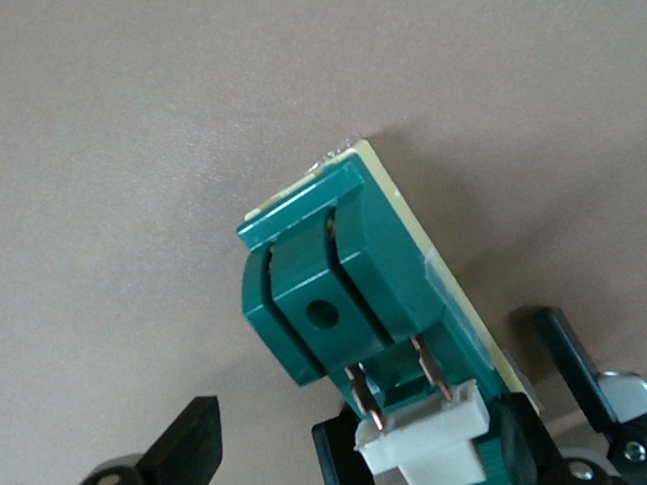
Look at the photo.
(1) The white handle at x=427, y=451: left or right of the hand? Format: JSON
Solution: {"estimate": "right"}
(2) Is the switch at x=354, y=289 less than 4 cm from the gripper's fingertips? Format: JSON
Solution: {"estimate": false}
